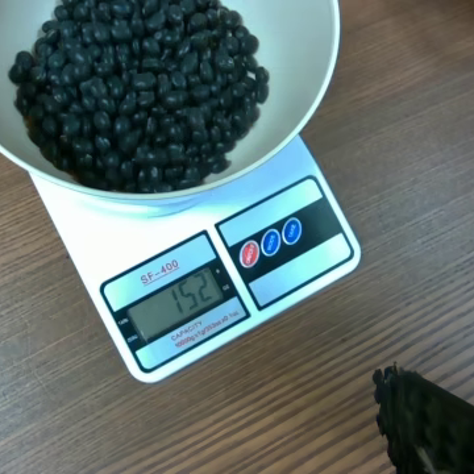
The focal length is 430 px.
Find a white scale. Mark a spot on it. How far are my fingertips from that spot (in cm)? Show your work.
Where the fingertips would meet: at (187, 389), depth ≈ 9.5 cm
White scale: at (194, 271), depth ≈ 24.2 cm
Ahead = object depth - fingertip depth = 24.2 - 9.5 = 14.7 cm
Right of the fingertips ≈ 0.2 cm
Down from the fingertips ≈ -1.5 cm
Straight-line distance = √(ahead² + right² + down²) = √(14.7² + 0.2² + (-1.5)²) = 14.8 cm
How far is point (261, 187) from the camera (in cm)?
25.1
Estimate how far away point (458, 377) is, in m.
0.262
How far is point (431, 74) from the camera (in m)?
0.299
